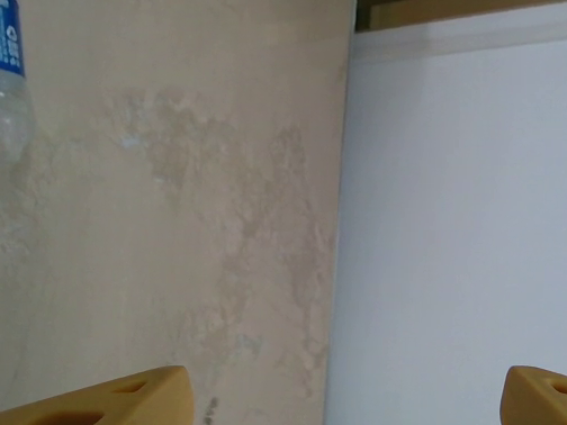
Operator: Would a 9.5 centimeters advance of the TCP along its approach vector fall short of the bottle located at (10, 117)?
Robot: Yes.
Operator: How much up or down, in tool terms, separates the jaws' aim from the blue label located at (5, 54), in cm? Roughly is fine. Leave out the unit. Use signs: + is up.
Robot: +5
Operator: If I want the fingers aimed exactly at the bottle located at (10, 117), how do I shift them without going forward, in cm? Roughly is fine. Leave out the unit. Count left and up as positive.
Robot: +19, +2
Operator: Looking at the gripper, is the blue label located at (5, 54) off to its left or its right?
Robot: left
